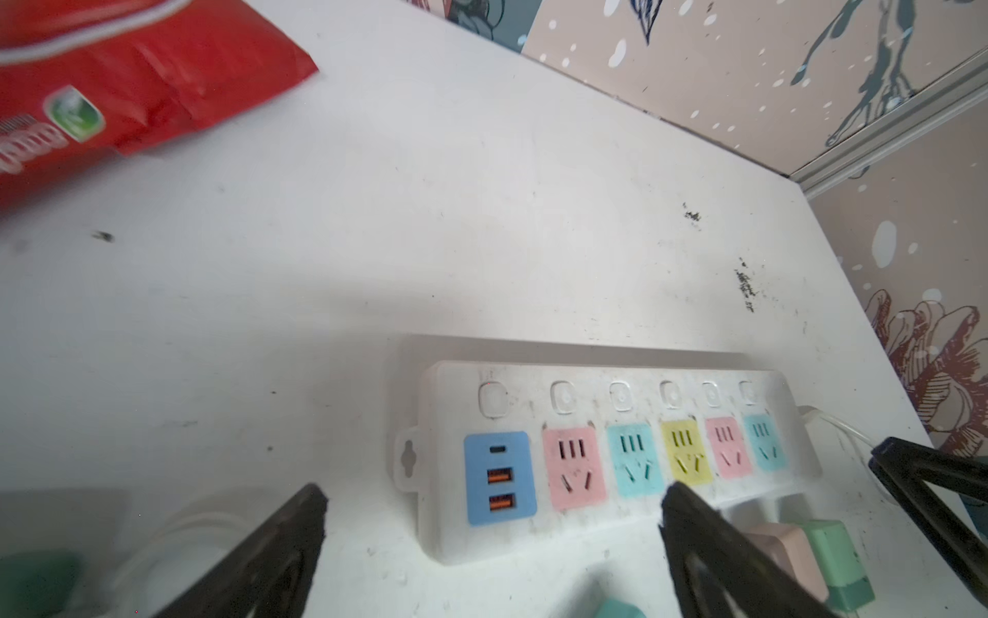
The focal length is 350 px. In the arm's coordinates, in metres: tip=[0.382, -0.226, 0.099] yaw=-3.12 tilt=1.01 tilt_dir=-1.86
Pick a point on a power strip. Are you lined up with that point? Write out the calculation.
Power strip: pixel (550, 451)
Going straight down, the gripper lands at: (416, 499)
Gap right in the picture ~ 0.061 m
Gap up in the picture ~ 0.019 m
Picture right, in the arm's axes = (cos(yaw), sin(yaw)) = (cos(-3.12), sin(-3.12)) = (-1.000, -0.022)
Picture up, in the arm's axes = (-sin(yaw), cos(yaw)) = (0.022, -1.000)
Move = gap right * picture right + gap up * picture up = 0.061 * (-1.000, -0.022) + 0.019 * (0.022, -1.000) = (-0.061, -0.020) m
Target = tip + move = (0.382, -0.226) + (-0.061, -0.020) = (0.321, -0.246) m
Distance to move = sqrt((-0.061)**2 + (-0.020)**2) = 0.064 m
Lined up (within 0.02 m)? 0.064 >= 0.02, so no
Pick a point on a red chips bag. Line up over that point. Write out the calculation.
Red chips bag: pixel (121, 73)
Going straight down, the gripper lands at: (416, 499)
Gap right in the picture ~ -0.152 m
Gap up in the picture ~ 0.159 m
Picture right, in the arm's axes = (cos(yaw), sin(yaw)) = (cos(-3.12), sin(-3.12)) = (-1.000, -0.022)
Picture up, in the arm's axes = (-sin(yaw), cos(yaw)) = (0.022, -1.000)
Move = gap right * picture right + gap up * picture up = -0.152 * (-1.000, -0.022) + 0.159 * (0.022, -1.000) = (0.155, -0.156) m
Target = tip + move = (0.382, -0.226) + (0.155, -0.156) = (0.537, -0.382) m
Distance to move = sqrt(0.155**2 + (-0.156)**2) = 0.220 m
Lined up before moving (within 0.02 m)? 0.220 >= 0.02, so no
